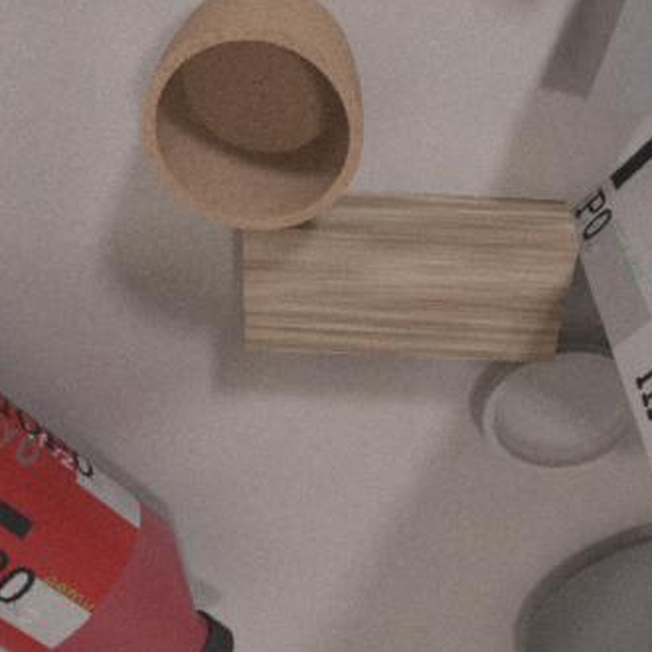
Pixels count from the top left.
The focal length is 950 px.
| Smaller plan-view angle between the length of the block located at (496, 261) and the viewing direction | 90° |
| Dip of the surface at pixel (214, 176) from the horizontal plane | 88° |
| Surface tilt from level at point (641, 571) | 0° |
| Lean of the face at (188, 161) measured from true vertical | 2° |
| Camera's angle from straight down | 37° |
